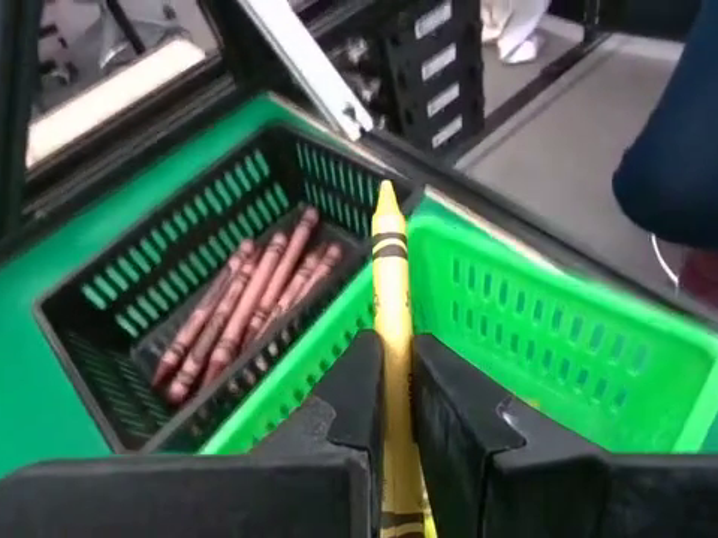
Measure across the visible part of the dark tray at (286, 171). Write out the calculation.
Actual size ~ 15.8 cm
Edge pixels: (83, 400), (380, 169)
Size in pixels = sqrt((380 - 83)**2 + (400 - 169)**2) = 376 px
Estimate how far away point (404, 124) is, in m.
0.476
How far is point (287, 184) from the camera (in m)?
0.279
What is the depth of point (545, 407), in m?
0.198
